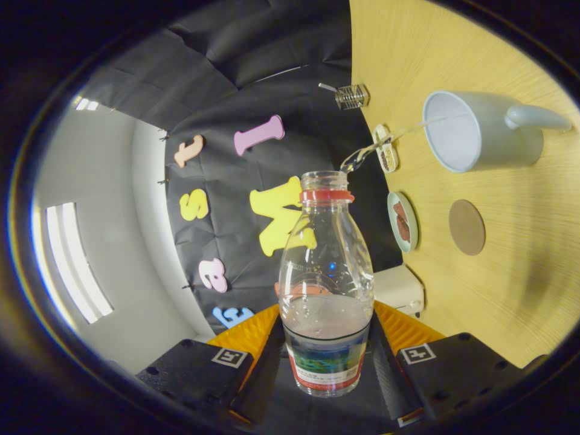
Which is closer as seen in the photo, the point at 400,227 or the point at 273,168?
the point at 400,227

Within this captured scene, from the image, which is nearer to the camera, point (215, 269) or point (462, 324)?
point (462, 324)

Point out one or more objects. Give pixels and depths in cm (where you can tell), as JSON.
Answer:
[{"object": "bottle", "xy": [326, 284], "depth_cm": 9.4}, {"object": "thin stream", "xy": [390, 138], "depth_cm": 45.7}, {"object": "small clear box", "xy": [352, 95]}, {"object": "pale blue cup", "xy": [478, 130]}, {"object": "round brown coaster", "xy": [466, 227], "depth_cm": 20.2}, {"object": "wooden table", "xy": [535, 290]}]

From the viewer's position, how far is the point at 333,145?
0.805 metres

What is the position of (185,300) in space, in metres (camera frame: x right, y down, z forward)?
(-0.891, 0.749, 1.329)

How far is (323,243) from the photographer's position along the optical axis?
0.099 metres

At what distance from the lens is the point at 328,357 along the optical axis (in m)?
0.087

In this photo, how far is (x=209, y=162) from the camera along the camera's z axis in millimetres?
1069

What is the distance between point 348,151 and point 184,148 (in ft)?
3.497

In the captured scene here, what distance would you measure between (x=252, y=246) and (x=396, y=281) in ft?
2.377

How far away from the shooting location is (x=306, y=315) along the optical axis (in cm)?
9.3

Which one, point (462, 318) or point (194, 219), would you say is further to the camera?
point (194, 219)

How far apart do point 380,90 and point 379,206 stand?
519mm

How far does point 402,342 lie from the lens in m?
0.067

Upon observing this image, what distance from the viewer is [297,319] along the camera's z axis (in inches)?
3.76

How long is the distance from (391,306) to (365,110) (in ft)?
2.626

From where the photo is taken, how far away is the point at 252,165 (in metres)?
0.970

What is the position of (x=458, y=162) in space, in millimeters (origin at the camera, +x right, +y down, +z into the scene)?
(118, -49, 99)
